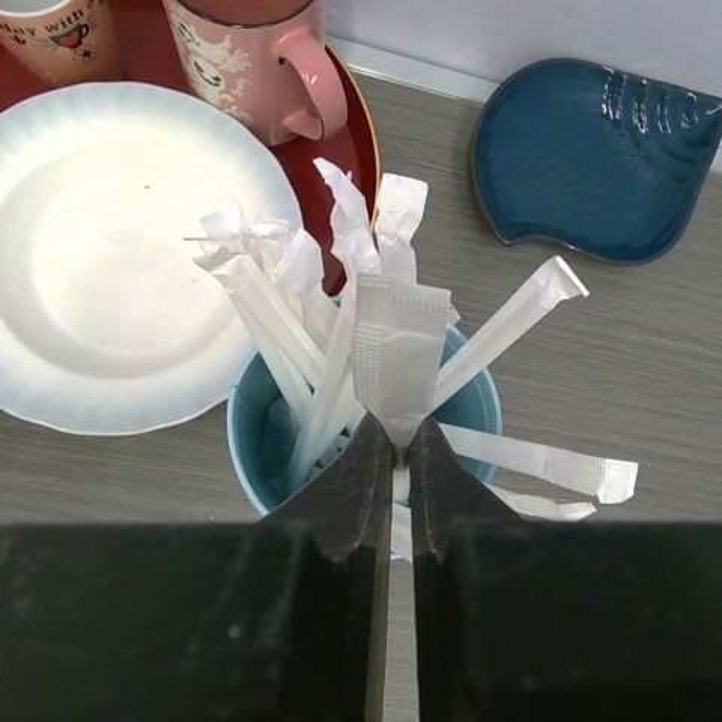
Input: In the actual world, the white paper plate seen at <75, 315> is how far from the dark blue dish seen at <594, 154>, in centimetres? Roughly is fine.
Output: 37
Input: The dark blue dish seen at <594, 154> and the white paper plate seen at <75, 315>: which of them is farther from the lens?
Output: dark blue dish
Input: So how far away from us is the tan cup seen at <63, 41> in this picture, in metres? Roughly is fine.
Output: 0.32
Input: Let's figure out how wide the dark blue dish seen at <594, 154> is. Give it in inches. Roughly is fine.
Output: 7
